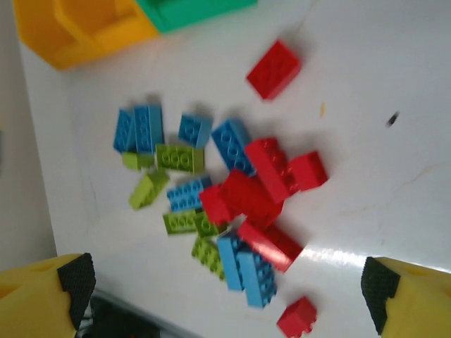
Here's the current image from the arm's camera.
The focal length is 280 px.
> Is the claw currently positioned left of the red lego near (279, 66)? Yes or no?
Yes
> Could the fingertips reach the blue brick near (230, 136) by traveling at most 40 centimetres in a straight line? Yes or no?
Yes
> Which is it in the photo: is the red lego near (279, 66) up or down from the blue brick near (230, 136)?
Up
